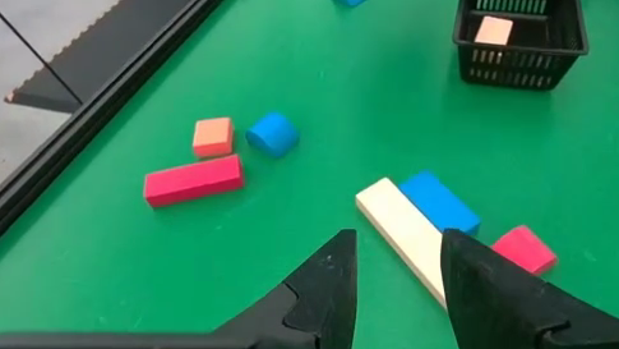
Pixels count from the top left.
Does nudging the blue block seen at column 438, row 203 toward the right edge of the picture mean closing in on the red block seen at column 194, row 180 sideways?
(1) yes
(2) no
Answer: (2) no
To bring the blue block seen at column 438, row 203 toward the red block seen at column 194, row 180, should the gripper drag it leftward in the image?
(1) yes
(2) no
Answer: (1) yes
